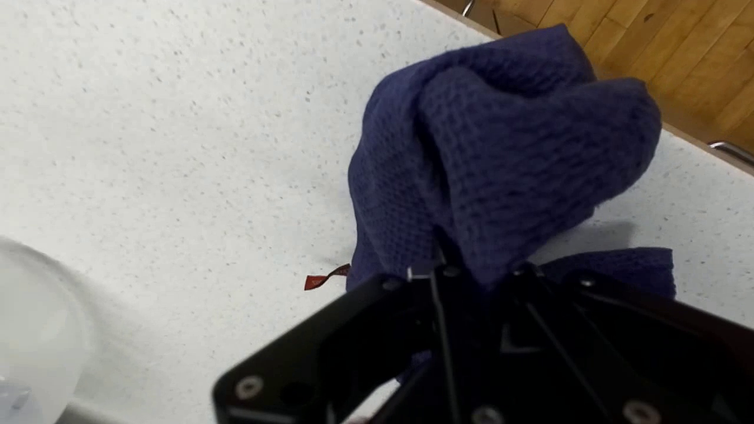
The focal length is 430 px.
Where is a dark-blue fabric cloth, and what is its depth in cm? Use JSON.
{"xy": [506, 140], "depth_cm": 10.9}
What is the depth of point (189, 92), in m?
0.27
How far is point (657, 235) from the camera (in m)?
0.26
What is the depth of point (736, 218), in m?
0.24
